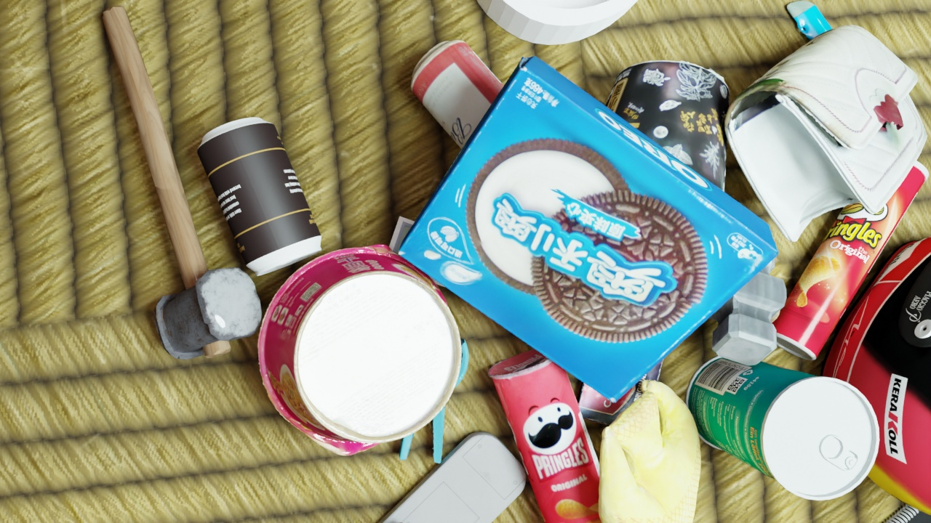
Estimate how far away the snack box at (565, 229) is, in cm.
54.9
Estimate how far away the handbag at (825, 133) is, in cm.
59.5
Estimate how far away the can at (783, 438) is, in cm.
60.8
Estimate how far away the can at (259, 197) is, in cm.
59.7
